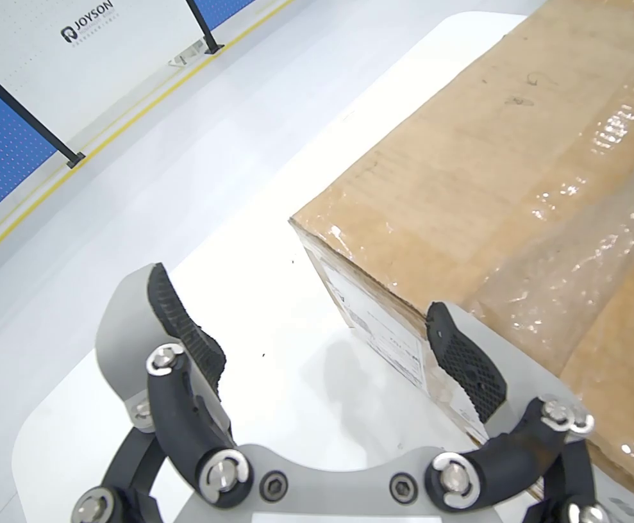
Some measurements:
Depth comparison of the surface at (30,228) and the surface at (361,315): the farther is the surface at (30,228).
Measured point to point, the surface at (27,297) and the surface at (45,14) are 1.70 m apart.
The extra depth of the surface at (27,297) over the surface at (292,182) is 1.16 m.
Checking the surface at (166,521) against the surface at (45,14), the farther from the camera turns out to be the surface at (45,14).
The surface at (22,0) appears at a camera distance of 1.68 m.
